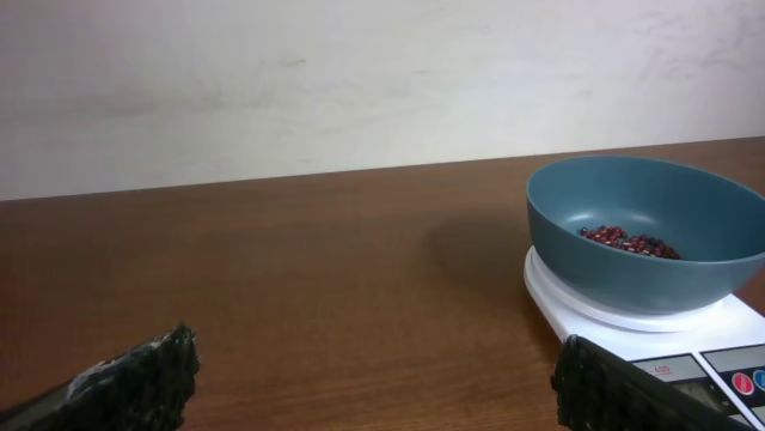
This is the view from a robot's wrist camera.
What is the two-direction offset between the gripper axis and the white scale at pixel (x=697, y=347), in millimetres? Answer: Right 223 millimetres, down 131 millimetres
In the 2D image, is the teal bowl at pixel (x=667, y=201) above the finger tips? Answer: Yes
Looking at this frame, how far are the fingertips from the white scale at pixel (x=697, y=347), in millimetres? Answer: About 290 millimetres
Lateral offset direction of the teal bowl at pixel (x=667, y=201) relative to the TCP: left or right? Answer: Right
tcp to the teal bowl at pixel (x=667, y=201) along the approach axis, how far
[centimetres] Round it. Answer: About 25 centimetres
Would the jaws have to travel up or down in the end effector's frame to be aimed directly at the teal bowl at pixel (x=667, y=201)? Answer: Down
